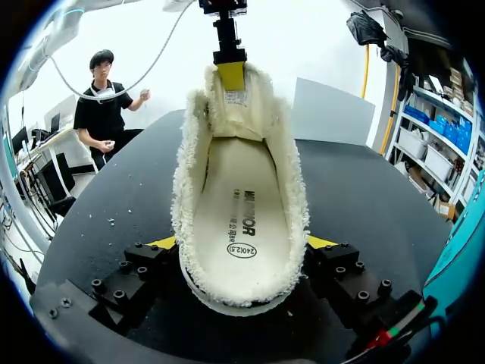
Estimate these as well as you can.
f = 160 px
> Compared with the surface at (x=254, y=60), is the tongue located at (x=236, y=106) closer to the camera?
Yes.
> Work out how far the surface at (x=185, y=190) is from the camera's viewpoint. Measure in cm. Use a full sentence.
Relative to the camera, the surface at (x=185, y=190) sits at a depth of 8.5 cm.
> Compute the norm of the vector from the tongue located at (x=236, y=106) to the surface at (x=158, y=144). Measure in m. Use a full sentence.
Measured in 3D, the distance from the tongue located at (x=236, y=106) to the surface at (x=158, y=144) is 0.202 m.
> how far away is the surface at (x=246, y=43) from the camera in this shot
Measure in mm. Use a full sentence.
In camera coordinates, the surface at (x=246, y=43) has a depth of 966 mm.
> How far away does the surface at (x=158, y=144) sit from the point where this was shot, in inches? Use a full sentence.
In this image, the depth of the surface at (x=158, y=144) is roughly 11.1 in.
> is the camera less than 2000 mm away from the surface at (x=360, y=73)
Yes.
